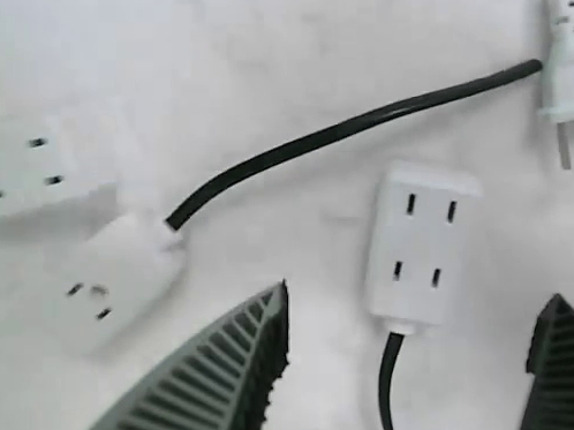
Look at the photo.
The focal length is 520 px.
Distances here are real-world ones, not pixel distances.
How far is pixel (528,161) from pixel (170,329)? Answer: 0.128 m
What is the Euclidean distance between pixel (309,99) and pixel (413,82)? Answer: 0.029 m
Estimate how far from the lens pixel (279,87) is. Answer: 0.147 m
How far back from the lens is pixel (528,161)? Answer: 0.150 m
